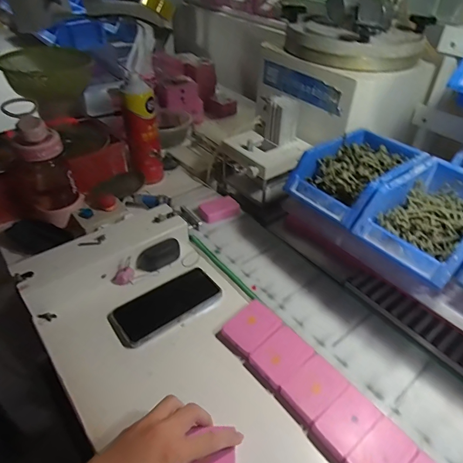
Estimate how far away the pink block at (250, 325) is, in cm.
48.9
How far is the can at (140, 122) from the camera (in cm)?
70.3
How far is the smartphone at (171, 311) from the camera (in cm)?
51.7
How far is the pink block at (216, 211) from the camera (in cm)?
67.8
